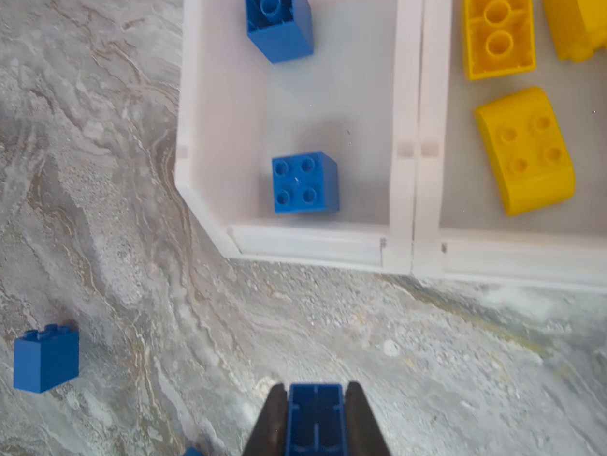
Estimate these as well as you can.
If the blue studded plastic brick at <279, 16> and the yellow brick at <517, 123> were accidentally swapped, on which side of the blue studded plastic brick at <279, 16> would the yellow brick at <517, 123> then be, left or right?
Left.
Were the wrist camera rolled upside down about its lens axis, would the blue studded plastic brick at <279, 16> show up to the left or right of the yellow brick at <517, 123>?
Right.
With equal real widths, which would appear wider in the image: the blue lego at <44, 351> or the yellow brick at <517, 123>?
The yellow brick.
